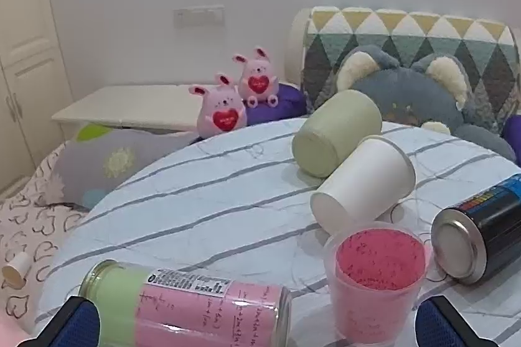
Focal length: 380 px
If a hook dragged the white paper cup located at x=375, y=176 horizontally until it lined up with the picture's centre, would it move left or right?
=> left
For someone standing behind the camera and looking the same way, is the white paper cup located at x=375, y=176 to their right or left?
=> right
